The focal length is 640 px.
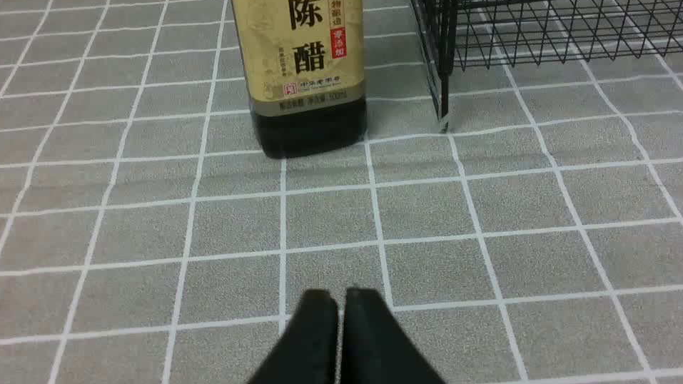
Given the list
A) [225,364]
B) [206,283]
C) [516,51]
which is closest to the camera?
[225,364]

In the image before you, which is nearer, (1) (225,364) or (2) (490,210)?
(1) (225,364)

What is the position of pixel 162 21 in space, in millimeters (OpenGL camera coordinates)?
(-136, 130, -486)

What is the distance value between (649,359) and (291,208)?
0.174 m

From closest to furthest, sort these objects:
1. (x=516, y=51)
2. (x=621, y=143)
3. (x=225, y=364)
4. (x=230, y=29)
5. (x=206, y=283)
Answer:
(x=225, y=364) < (x=206, y=283) < (x=621, y=143) < (x=516, y=51) < (x=230, y=29)

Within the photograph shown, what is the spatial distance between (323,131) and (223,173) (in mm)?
60

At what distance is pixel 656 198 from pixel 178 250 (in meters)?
0.238

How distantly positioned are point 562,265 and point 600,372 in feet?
0.179

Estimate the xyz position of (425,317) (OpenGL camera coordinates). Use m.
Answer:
(0.036, -0.054, -0.281)

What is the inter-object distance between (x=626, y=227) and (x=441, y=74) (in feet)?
0.400

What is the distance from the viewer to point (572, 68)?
411 millimetres

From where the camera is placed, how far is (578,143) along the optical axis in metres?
0.358

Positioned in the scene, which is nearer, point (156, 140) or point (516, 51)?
point (156, 140)

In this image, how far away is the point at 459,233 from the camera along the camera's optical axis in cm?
31.5

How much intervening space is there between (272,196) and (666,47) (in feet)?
0.914

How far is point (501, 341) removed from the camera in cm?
27.1

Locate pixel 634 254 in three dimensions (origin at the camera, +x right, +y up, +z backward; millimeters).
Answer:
(134, -29, -302)

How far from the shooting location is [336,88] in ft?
1.110

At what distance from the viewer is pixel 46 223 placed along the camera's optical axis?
1.094 ft

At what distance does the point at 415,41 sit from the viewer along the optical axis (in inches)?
17.53

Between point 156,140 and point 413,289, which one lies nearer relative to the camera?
point 413,289

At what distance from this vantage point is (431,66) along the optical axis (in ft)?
1.316

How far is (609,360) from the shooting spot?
26.3cm
